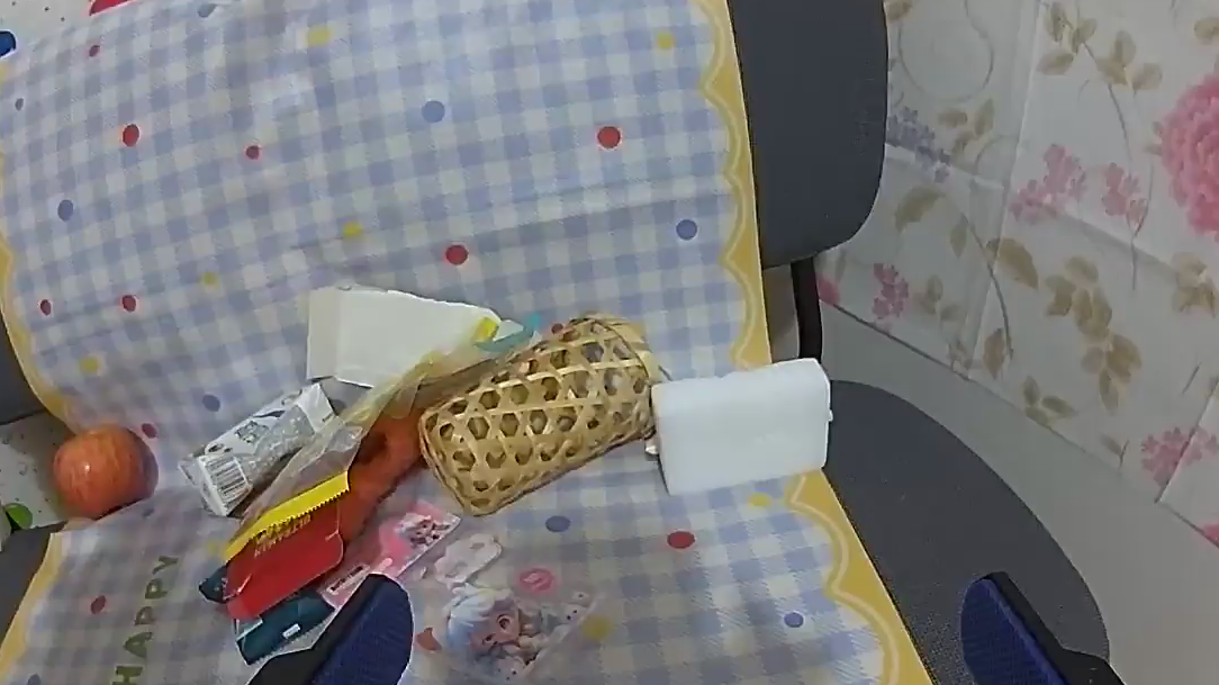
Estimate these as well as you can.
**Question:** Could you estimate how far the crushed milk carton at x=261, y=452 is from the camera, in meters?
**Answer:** Depth: 0.369 meters.

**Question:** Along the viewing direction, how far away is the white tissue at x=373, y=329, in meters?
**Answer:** 0.453 meters, roughly.

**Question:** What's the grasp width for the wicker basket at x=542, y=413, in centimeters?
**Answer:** 8.4 centimeters, roughly.

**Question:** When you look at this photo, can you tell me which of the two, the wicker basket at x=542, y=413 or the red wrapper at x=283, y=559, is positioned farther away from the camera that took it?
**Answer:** I think the wicker basket.

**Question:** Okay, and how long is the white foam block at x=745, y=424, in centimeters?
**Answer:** close to 10.7 centimeters

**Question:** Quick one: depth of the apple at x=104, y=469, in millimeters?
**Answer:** About 382 millimeters from the camera.

